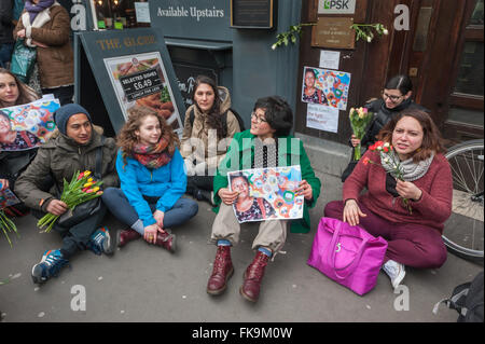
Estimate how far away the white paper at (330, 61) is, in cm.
374.0
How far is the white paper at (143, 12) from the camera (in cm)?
566.0
